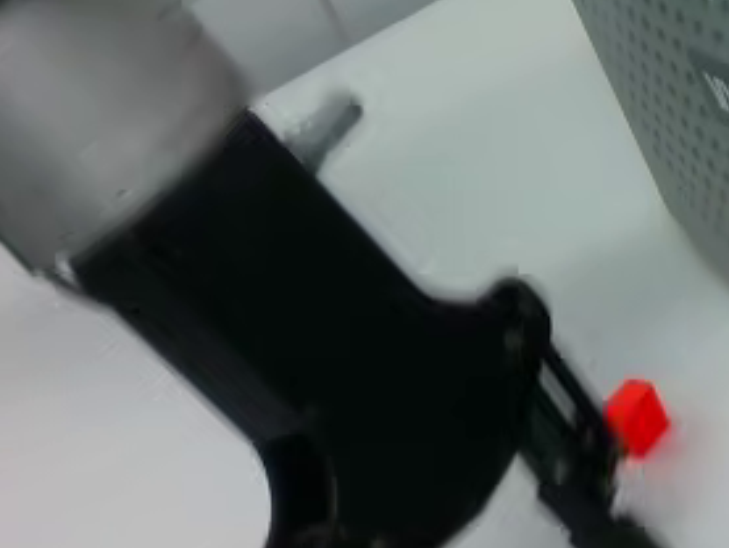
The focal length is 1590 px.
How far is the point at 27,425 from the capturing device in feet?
1.960

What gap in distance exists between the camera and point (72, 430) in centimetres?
57.8

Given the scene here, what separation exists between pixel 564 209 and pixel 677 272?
0.072 meters

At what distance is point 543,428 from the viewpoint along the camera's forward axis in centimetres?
34.4

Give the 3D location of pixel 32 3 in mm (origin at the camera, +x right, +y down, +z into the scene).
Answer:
(-54, -44, 265)

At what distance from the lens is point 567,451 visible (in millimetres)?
348

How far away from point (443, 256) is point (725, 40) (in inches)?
9.26

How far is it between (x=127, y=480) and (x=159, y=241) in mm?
268

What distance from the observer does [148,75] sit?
27.4cm

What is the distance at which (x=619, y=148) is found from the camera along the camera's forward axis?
56.3 centimetres

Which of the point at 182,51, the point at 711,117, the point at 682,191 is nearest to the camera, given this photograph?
the point at 182,51

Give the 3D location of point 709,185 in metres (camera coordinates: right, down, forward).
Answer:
(0.090, -0.023, 0.410)

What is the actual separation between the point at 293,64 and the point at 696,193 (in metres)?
0.397

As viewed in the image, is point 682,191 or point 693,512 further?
point 682,191

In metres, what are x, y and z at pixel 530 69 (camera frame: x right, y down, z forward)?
(0.068, -0.084, 0.652)

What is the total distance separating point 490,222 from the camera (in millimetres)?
561

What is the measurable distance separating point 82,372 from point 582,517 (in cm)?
29.9

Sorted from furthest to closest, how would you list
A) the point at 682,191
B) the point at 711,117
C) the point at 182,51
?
1. the point at 682,191
2. the point at 711,117
3. the point at 182,51

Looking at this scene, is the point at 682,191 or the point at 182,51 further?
the point at 682,191

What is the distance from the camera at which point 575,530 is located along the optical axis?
1.170 feet

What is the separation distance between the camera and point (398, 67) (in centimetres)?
71.7

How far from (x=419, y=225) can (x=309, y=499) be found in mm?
279

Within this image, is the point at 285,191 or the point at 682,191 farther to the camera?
the point at 682,191
